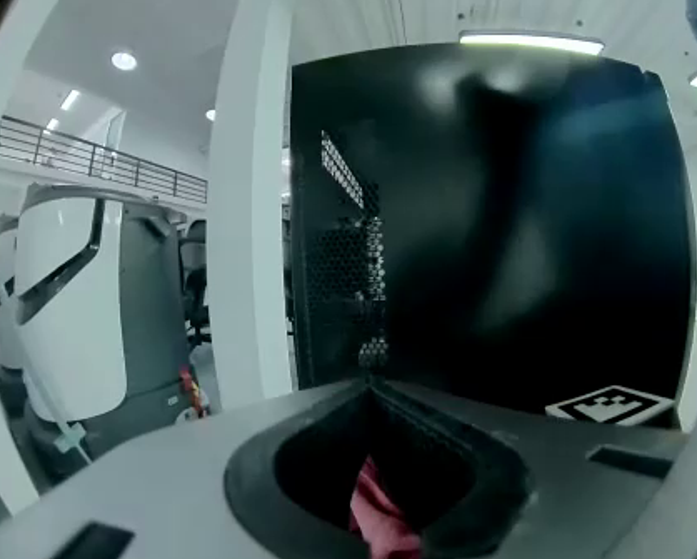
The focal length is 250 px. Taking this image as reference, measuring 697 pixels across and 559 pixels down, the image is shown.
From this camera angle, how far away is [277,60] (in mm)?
956

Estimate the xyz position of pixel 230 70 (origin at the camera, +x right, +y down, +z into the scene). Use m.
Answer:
(-0.577, -0.970, 0.906)

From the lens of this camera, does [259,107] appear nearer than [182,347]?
Yes

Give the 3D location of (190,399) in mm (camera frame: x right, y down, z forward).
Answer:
(-742, 575, 1042)

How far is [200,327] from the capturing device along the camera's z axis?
6.768 feet

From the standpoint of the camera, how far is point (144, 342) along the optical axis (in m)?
0.881

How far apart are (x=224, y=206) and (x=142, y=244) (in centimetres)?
39.3

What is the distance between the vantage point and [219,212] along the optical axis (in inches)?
37.54

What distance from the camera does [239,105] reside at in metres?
0.895

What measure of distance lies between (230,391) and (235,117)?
3.870 ft

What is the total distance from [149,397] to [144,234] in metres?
0.676

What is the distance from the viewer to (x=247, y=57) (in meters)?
0.873

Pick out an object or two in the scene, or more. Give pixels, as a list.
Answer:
- cloth [384, 529]
- fridge [492, 221]

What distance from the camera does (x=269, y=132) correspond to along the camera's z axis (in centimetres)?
96.7

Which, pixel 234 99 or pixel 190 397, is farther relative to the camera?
pixel 190 397

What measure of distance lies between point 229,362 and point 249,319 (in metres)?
0.241

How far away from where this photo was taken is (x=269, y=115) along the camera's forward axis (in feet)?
3.129
